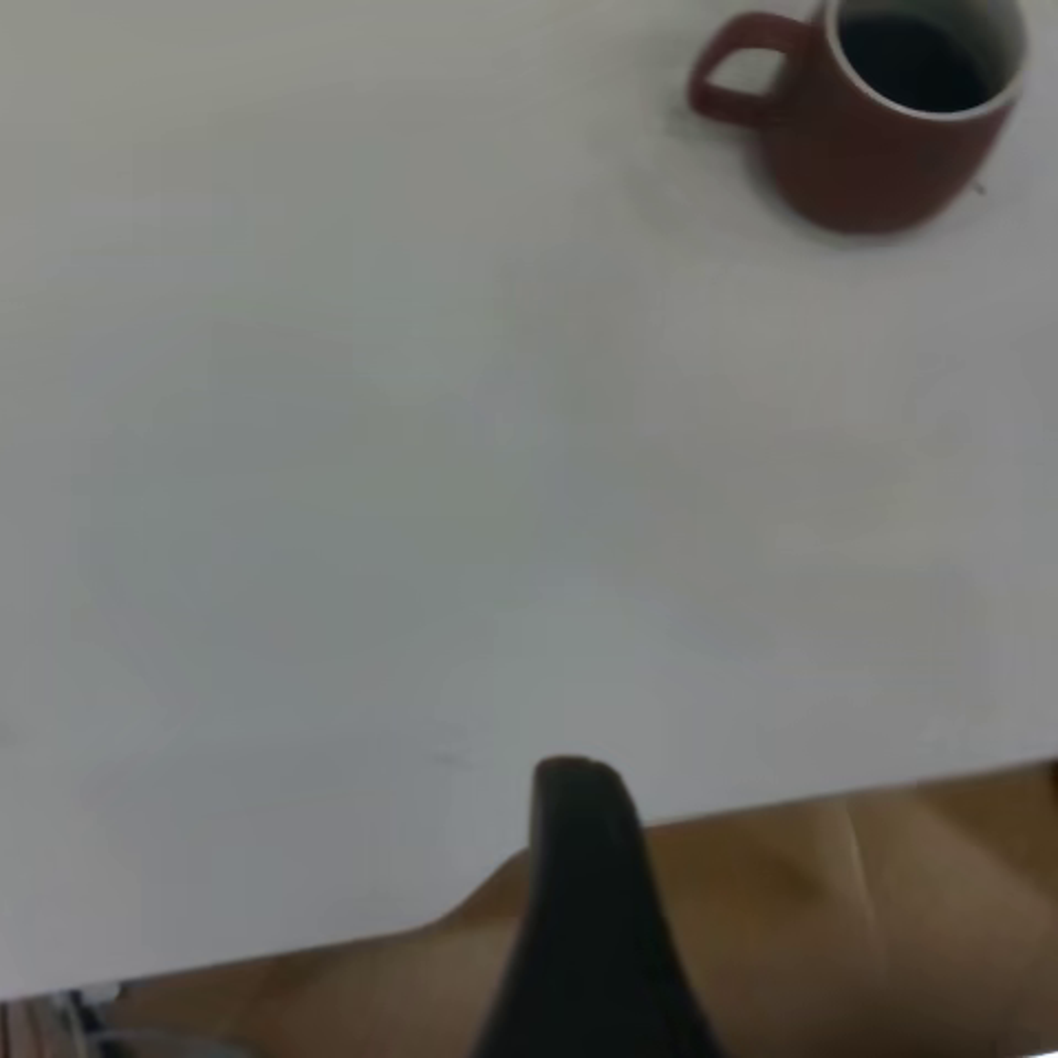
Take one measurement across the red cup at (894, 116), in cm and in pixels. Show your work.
Actual span ≈ 12.6 cm
Opposite edges: (702, 116), (1010, 116)
Span in pixels = 1010 − 702 = 308 px
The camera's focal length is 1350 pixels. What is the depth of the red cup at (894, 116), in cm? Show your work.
Depth = focal length × actual span / span in pixels = 1350 × 12.6 / 308 = 55.2 cm
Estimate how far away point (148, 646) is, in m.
0.541
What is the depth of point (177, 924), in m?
0.511
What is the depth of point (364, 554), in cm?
55.1
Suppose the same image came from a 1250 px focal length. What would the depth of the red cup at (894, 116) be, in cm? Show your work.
Depth = focal length × actual span / span in pixels = 1250 × 12.6 / 308 = 51.1 cm
